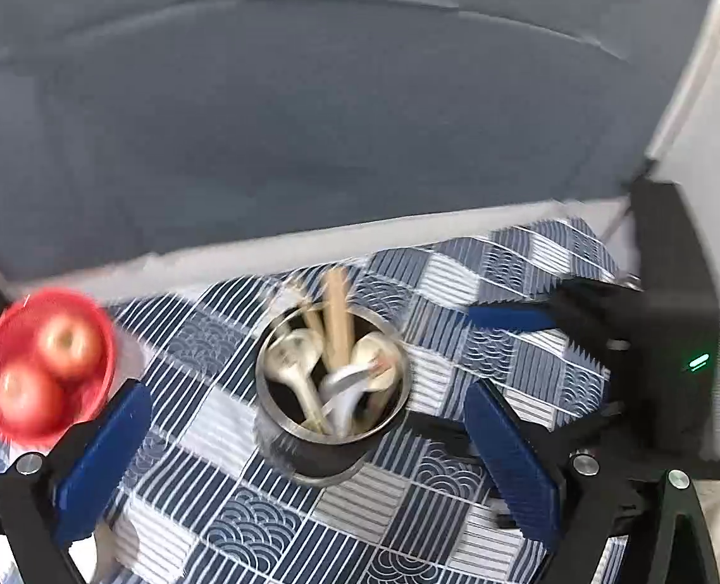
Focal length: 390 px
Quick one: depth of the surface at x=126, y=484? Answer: approx. 29.5 centimeters
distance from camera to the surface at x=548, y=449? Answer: approx. 8.0 centimeters
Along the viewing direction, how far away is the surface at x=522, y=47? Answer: approx. 36.4 centimeters
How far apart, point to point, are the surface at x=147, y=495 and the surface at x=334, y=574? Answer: approx. 19.3 centimeters
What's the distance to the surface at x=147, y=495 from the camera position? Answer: approx. 29.4 centimeters
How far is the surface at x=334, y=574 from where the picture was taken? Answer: approx. 29.7 centimeters
